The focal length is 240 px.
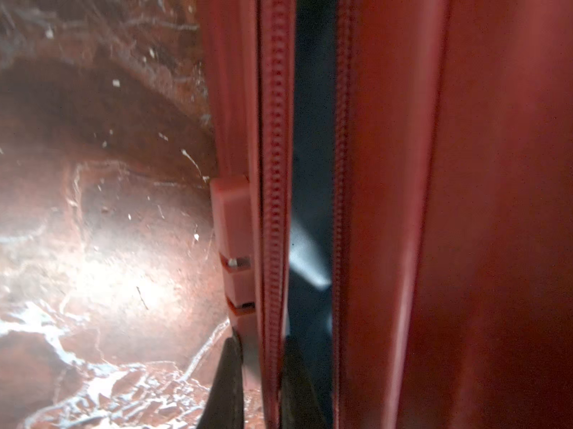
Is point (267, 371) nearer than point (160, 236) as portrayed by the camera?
Yes

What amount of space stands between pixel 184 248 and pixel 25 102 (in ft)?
0.358

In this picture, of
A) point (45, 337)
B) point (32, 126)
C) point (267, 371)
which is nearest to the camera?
point (267, 371)

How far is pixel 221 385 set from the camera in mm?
65

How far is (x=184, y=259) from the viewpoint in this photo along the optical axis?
16.6 centimetres

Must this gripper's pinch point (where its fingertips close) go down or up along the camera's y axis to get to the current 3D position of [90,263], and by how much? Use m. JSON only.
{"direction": "up", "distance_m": 0.022}

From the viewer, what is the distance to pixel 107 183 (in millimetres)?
130

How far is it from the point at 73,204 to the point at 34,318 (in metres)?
0.066

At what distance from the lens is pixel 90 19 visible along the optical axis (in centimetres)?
11.1

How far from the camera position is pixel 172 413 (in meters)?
0.189

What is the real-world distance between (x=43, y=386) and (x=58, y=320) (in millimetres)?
42

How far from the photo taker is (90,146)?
12.2cm

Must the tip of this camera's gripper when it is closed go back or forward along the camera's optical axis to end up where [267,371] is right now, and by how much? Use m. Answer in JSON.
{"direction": "back", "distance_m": 0.022}

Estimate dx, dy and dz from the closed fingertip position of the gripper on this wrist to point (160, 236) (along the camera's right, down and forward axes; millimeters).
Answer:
(-75, -36, 58)

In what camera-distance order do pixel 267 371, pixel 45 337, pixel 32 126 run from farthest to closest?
1. pixel 45 337
2. pixel 32 126
3. pixel 267 371

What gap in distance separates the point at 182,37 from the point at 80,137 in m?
0.079

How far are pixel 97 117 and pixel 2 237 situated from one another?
0.075m

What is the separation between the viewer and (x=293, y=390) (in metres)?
0.066

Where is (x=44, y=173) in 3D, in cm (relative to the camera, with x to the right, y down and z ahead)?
(-12.6, -2.0, 11.4)

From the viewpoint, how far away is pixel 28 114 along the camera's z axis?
106mm

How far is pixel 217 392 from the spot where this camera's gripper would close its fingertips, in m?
0.034

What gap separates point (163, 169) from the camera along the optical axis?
0.145 metres

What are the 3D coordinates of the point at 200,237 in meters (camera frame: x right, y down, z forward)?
(-0.063, 0.015, 0.169)

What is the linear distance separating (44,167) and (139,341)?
11.9cm

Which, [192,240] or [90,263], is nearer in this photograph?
[90,263]

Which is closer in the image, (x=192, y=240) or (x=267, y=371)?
(x=267, y=371)

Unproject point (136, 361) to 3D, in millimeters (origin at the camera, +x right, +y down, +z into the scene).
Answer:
(-108, 98, 163)
